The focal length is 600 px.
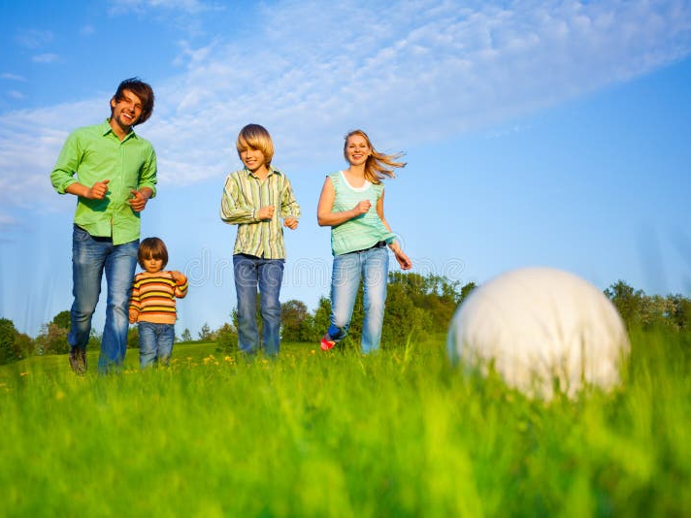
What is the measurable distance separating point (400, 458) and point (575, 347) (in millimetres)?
1679

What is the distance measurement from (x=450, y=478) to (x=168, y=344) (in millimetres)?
6907

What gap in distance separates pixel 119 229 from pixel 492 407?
524 cm

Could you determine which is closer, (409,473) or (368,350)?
(409,473)

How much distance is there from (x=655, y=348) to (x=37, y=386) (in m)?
4.80

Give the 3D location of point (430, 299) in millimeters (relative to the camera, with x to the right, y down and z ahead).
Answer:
(7193, 3417, 51065)

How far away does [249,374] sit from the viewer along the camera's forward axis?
506cm

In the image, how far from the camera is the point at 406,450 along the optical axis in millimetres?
2530

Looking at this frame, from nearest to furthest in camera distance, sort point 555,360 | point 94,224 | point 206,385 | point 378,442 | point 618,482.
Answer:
1. point 618,482
2. point 378,442
3. point 555,360
4. point 206,385
5. point 94,224

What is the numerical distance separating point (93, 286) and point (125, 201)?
1072mm

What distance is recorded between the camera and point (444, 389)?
3600mm

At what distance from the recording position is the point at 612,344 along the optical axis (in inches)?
148

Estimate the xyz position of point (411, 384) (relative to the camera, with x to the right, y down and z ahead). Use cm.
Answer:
(44, 85, 408)

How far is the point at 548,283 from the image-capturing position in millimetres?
3981

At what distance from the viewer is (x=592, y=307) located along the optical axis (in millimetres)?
3858

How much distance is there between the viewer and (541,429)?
292cm

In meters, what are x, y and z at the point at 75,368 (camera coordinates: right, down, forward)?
(-3.27, 1.32, 7.18)

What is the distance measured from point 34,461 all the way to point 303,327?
42.5 meters

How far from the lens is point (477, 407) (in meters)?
3.11

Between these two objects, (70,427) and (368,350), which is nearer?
(70,427)

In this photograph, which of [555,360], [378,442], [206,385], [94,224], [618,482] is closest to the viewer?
[618,482]

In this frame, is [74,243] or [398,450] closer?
[398,450]

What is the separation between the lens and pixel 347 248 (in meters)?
7.13
